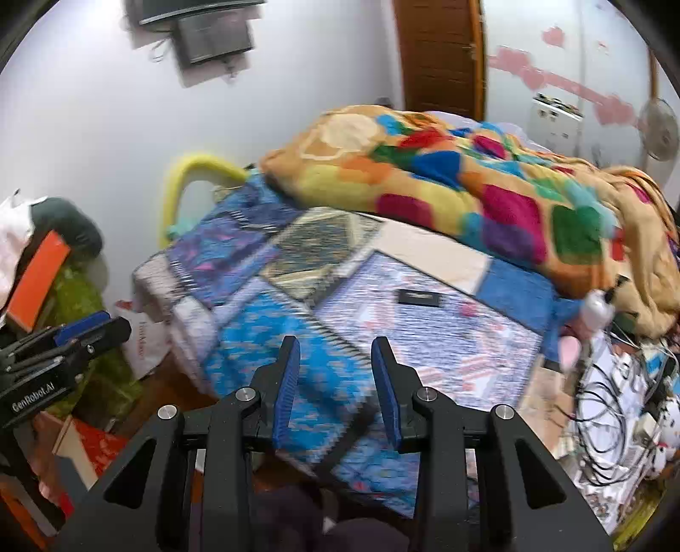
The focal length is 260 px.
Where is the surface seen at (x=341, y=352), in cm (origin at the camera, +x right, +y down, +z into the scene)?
(1.4, 9.8, 35.5)

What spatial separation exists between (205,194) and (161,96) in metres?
0.590

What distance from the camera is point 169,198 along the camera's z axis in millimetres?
1015

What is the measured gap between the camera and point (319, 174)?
64.4cm

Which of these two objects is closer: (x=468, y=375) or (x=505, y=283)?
(x=468, y=375)

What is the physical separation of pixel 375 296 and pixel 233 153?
4.163 feet

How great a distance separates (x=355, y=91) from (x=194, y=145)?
153.8cm

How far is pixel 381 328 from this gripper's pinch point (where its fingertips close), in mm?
252

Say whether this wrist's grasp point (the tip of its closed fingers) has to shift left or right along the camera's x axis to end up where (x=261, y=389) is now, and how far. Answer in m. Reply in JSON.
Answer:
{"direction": "left", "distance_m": 0.026}

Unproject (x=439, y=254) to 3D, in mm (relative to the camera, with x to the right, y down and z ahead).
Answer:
(191, -47, 440)

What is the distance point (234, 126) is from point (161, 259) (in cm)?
100.3

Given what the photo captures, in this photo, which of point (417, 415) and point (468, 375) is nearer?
point (417, 415)

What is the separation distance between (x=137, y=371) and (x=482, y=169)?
1.365 m

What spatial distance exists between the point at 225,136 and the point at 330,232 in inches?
42.21

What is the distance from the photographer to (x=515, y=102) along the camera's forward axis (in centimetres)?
121.5

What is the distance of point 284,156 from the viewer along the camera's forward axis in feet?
2.458

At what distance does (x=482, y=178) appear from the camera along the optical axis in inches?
18.35

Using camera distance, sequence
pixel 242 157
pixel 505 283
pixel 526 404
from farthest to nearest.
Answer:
pixel 242 157, pixel 505 283, pixel 526 404

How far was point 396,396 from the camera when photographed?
7.9cm

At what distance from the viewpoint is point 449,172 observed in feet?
1.726

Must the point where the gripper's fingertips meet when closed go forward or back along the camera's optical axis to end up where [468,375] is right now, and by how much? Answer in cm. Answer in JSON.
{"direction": "forward", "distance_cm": 16.6}

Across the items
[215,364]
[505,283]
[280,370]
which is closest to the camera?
[280,370]

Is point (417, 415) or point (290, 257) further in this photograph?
point (290, 257)

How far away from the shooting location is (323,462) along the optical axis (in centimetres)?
32.6

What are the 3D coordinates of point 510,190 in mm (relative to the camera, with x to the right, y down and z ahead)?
(371, -188, 430)

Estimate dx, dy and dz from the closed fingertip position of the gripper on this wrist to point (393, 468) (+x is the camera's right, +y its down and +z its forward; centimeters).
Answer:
(8.1, 21.4, 14.8)

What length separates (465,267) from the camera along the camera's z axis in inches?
16.16
